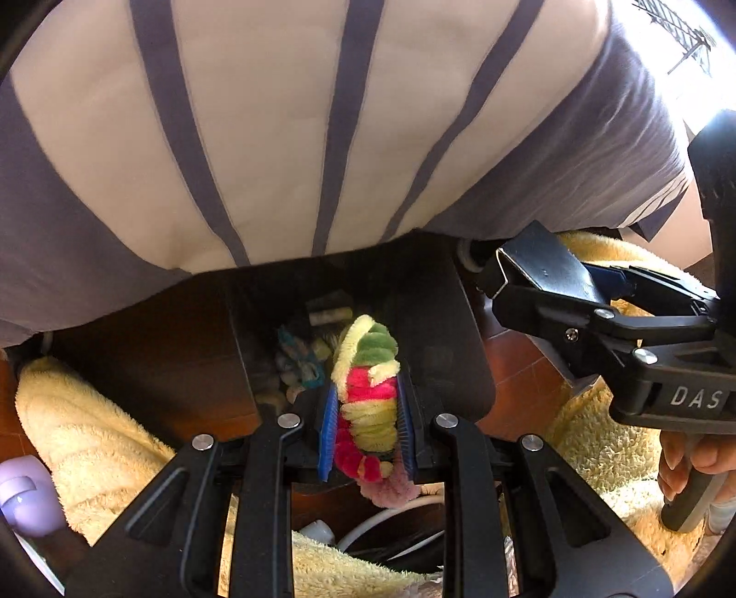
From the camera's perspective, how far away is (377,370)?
102 mm

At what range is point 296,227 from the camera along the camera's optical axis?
14.3cm

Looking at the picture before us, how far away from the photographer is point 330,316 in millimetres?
417

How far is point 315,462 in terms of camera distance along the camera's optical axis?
0.213ft

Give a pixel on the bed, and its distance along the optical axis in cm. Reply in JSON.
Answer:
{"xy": [276, 138], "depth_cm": 7.8}

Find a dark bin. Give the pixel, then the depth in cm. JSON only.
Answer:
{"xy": [442, 331], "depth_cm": 23.3}

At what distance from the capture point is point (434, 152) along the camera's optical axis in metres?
0.113

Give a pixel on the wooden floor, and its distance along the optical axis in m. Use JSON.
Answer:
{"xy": [520, 382], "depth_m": 0.526}

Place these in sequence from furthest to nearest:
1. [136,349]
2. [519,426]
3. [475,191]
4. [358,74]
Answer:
[519,426] → [136,349] → [475,191] → [358,74]

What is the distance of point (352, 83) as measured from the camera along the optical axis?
0.216ft

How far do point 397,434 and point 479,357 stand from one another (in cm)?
16.1

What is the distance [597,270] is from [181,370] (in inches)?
18.64

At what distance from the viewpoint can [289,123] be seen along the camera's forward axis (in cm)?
7.4

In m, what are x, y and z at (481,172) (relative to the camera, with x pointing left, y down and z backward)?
(-0.065, -0.071, -0.142)

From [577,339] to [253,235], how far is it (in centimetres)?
14.9

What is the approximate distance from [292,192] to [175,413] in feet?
1.282

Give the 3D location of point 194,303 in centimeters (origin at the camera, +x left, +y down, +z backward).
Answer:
(25.8, 1.0, -36.5)

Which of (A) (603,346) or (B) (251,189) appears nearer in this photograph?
(A) (603,346)

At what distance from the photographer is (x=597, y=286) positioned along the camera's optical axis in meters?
0.127

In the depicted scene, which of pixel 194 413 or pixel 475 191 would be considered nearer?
pixel 475 191
